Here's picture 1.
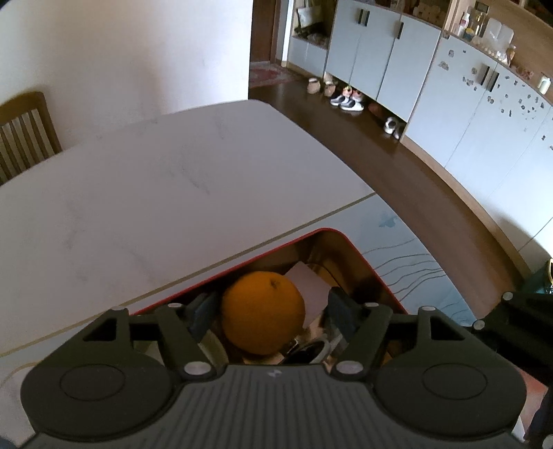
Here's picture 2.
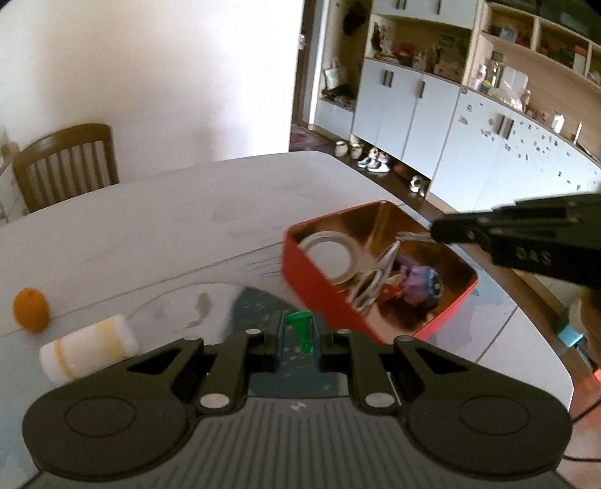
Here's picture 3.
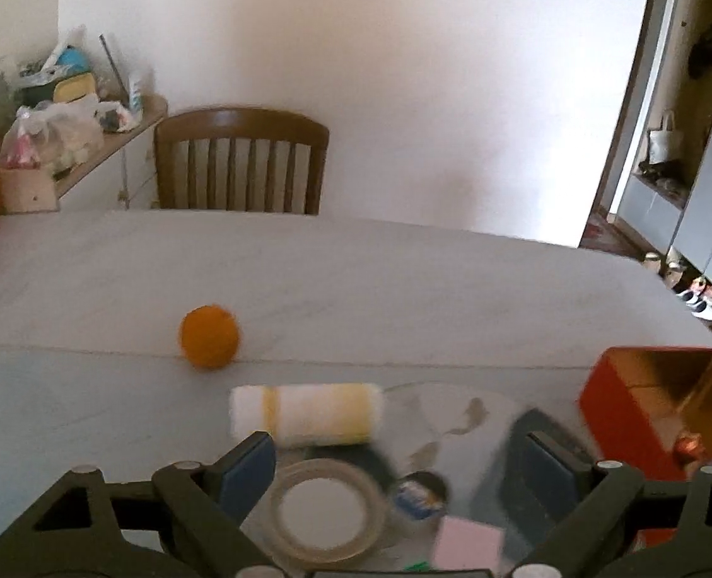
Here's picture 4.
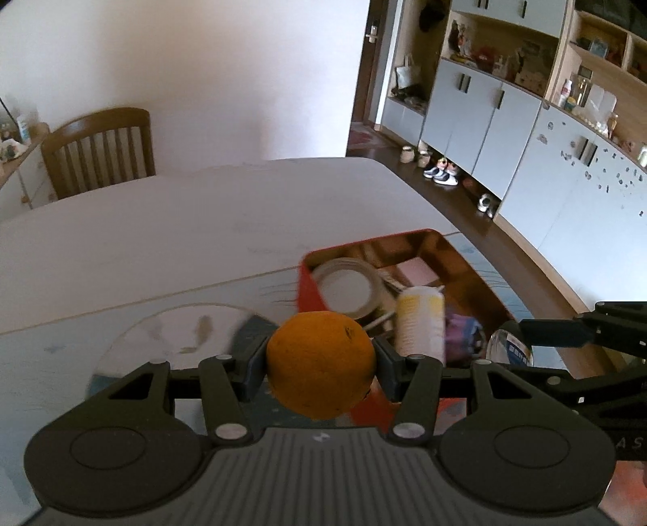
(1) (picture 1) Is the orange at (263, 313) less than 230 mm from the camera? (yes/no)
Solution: Yes.
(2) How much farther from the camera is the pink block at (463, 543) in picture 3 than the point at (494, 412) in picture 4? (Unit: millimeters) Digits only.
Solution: 204
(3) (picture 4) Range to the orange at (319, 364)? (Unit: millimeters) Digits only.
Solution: 120
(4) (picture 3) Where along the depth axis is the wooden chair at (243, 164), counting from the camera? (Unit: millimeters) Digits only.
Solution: 1188
